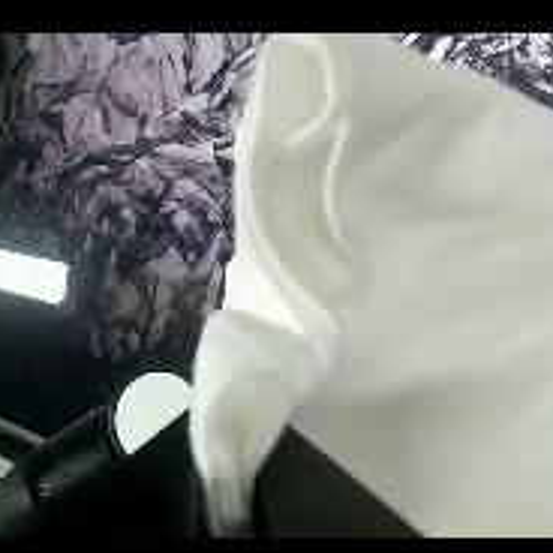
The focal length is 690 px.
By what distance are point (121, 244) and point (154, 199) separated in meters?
0.060

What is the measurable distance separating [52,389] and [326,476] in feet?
2.134

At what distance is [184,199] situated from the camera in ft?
1.976

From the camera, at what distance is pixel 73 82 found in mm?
698

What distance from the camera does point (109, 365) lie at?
659 mm

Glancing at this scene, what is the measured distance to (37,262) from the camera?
733 mm

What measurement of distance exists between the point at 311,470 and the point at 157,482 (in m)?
0.027

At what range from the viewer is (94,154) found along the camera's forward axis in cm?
67.6

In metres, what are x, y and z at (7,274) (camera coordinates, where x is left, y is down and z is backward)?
(0.307, -0.003, -0.767)

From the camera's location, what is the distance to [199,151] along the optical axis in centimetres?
59.2

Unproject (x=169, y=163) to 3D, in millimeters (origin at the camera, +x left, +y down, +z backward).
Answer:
(95, -100, -614)

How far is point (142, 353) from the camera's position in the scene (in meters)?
0.631

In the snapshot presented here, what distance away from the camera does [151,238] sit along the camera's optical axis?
0.626 m

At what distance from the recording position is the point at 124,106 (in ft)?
2.137

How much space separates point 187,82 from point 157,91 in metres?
0.038

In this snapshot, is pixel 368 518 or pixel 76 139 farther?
pixel 76 139

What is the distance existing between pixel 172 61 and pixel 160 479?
55.4 cm

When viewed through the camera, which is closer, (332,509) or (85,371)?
(332,509)

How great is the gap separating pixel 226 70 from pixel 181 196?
0.363 feet

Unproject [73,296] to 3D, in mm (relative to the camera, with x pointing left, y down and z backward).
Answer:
(208, 20, -695)

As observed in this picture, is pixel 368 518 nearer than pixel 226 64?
Yes
